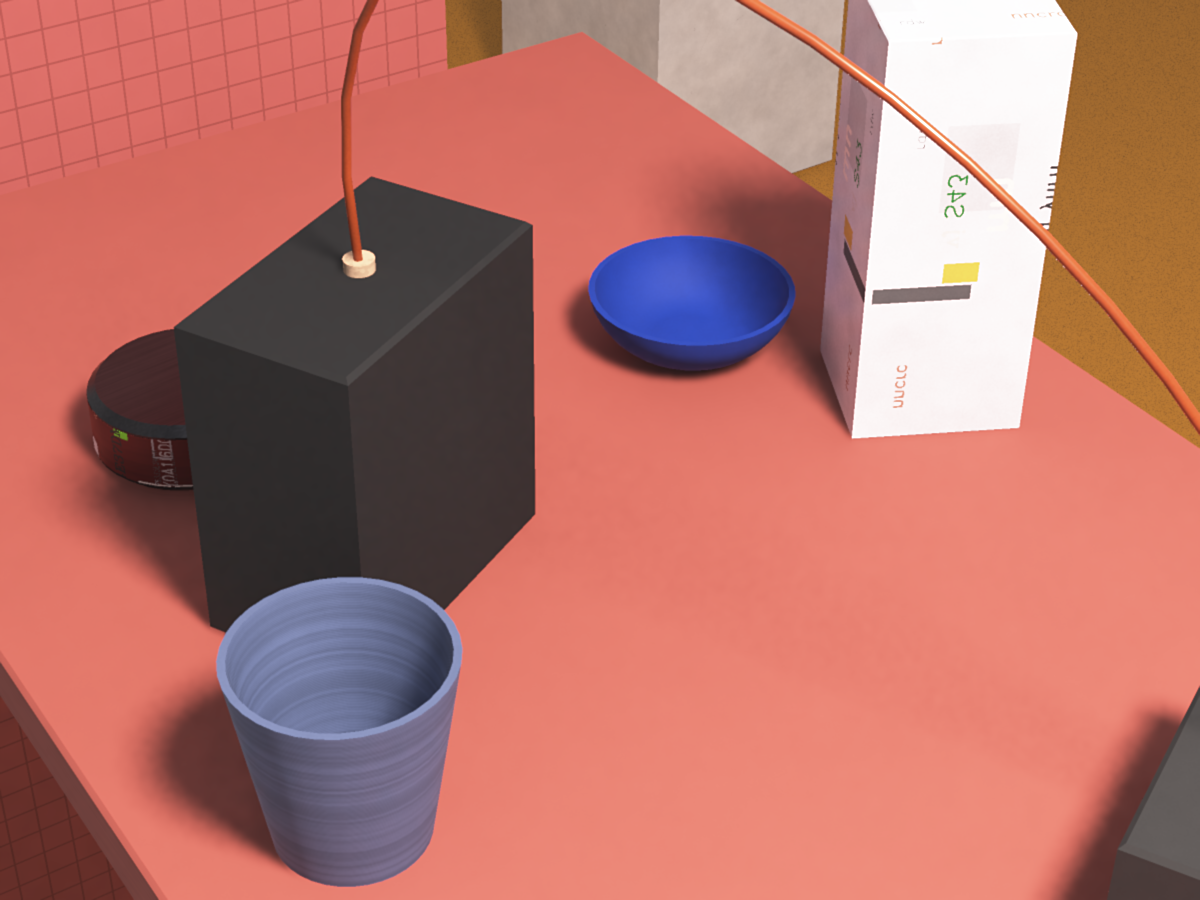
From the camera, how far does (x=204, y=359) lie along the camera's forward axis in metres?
0.815

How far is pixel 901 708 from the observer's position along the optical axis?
34.11 inches

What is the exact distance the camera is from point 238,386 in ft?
2.669

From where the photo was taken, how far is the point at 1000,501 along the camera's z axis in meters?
0.974

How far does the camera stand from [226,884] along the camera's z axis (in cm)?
78.9

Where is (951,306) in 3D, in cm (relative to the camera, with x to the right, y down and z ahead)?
(15.3, -6.3, 97.4)

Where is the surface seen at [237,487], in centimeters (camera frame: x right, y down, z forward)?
(-13.7, 1.4, 84.4)

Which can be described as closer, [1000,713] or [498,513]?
[1000,713]

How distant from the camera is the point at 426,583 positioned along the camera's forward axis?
0.886 meters

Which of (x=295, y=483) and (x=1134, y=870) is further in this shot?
(x=295, y=483)

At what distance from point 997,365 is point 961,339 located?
2.4 centimetres

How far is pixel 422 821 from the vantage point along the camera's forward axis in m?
0.785

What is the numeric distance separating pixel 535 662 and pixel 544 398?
0.184 m

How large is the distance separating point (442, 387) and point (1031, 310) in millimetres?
284

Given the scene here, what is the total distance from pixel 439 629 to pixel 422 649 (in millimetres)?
17

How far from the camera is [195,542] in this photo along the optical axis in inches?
37.22

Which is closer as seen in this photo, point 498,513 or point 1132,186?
point 498,513
